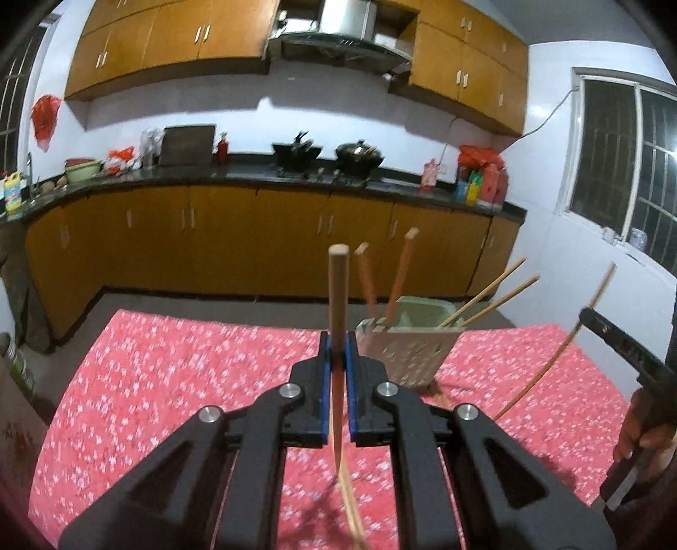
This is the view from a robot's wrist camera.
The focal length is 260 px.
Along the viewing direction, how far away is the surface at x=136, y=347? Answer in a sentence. The distance between the camera and the surface at x=136, y=347 comes out to 336 mm.
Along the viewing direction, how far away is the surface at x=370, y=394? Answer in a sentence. The distance between the camera and the surface at x=370, y=394 comes out to 79 mm.
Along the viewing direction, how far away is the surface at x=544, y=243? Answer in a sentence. The distance between the camera and the surface at x=544, y=243 comes out to 1459 mm.
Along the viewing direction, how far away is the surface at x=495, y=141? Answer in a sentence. The distance between the camera and the surface at x=495, y=141 comes out to 1841 mm.
